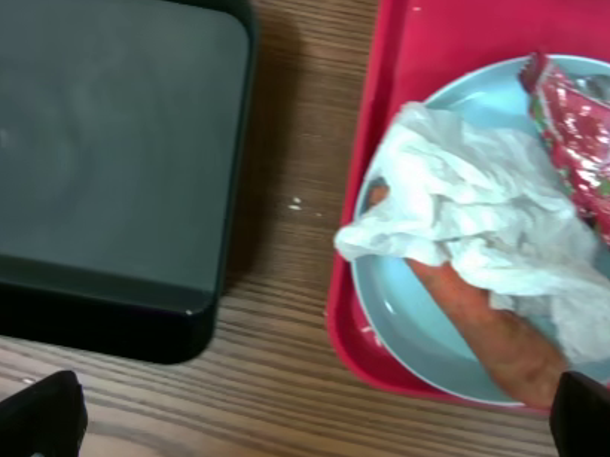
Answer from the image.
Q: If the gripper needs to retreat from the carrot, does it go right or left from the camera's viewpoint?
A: left
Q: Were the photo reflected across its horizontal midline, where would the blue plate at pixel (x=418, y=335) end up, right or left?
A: right
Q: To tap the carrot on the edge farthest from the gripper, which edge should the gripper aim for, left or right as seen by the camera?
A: right
